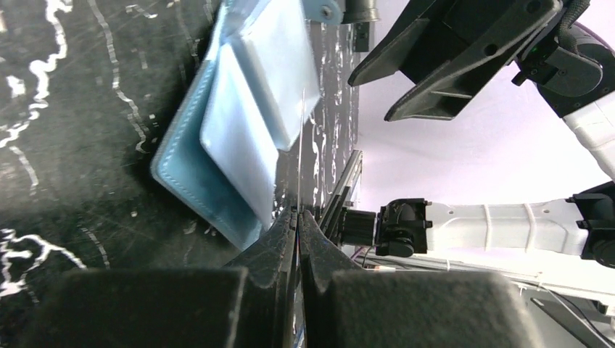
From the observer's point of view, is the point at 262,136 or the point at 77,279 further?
the point at 262,136

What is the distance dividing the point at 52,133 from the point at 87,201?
23mm

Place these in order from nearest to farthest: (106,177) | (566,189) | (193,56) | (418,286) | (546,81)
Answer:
1. (418,286)
2. (106,177)
3. (193,56)
4. (546,81)
5. (566,189)

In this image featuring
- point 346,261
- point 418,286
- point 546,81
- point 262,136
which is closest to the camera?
point 418,286

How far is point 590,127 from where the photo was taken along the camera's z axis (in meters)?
0.31

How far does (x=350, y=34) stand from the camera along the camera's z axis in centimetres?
53.6

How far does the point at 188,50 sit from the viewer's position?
0.452 ft

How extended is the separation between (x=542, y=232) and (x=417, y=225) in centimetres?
16.0

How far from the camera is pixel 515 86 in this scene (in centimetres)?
63.0

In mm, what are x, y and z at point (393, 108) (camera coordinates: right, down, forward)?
(64, -48, 219)

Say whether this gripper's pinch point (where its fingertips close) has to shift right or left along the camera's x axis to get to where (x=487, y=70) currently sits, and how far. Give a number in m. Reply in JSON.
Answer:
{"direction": "right", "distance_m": 0.143}

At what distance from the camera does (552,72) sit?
28.0cm

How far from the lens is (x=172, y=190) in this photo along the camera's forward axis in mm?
119

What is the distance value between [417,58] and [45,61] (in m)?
0.26

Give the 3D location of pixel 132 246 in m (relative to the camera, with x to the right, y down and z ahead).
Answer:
(-0.064, 0.026, 0.117)

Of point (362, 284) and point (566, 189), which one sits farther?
point (566, 189)

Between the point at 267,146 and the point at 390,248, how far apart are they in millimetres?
353

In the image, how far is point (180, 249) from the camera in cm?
14.5

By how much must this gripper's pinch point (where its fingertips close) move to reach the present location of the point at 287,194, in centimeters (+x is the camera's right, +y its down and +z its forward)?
(-1.1, -0.2, 13.6)

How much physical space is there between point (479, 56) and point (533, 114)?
1.823ft

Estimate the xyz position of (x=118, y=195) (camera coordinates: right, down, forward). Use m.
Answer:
(-0.064, 0.006, 0.109)

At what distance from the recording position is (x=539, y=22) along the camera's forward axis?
20.0cm

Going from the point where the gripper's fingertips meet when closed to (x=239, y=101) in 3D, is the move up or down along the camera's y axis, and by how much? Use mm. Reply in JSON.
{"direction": "up", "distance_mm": 56}

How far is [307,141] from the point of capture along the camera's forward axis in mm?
336

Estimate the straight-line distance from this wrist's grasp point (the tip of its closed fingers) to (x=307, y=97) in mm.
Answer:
108

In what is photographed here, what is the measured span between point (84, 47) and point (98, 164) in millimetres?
36

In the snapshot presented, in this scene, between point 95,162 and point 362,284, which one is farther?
point 95,162
